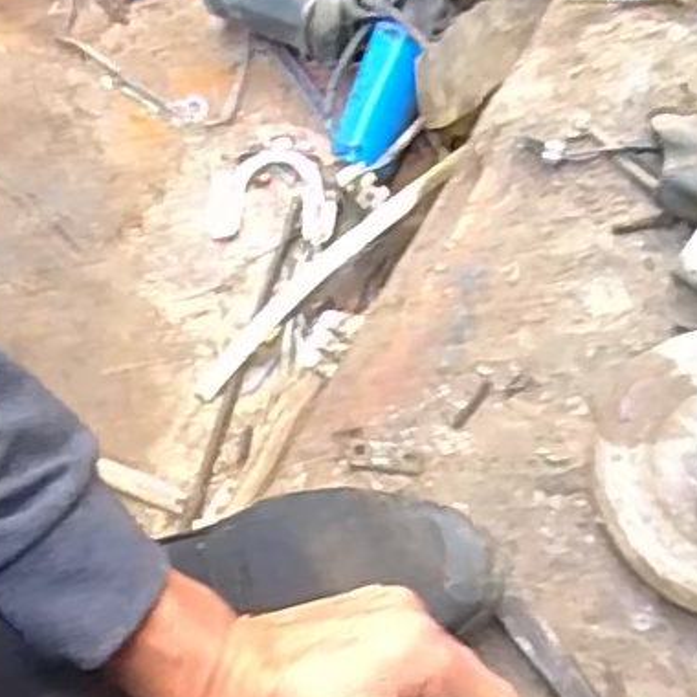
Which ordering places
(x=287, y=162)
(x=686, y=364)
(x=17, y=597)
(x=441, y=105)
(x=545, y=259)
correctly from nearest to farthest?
(x=17, y=597) → (x=686, y=364) → (x=545, y=259) → (x=441, y=105) → (x=287, y=162)

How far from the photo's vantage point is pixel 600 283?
0.60m

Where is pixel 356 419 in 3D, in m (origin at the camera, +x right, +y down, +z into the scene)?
(0.005, 0.041, 0.616)

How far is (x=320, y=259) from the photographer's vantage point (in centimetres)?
75.7

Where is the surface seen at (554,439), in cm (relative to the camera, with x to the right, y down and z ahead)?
(11.6, 5.0, 58.5)

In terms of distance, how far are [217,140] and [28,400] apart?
48.2 centimetres

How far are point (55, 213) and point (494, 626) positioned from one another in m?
0.47

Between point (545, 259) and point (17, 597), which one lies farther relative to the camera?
point (545, 259)

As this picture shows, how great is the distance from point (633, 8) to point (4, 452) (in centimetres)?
48.8

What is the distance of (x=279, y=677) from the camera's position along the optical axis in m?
0.38

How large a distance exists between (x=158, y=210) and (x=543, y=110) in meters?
0.32

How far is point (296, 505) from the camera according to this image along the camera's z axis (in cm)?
55.6

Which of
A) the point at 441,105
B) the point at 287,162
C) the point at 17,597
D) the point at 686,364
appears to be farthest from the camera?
the point at 287,162

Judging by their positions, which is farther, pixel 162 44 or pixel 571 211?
pixel 162 44

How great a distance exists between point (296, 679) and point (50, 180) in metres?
0.55

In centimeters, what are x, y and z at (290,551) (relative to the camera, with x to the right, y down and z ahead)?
(-2.9, 10.1, 53.0)

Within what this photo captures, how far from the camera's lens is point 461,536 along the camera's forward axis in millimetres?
524

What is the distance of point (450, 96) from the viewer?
27.56 inches

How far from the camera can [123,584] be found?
1.224 ft

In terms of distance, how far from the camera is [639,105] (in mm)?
622

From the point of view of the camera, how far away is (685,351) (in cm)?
55.3

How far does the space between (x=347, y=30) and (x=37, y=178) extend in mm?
278

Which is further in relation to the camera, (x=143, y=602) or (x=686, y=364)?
(x=686, y=364)
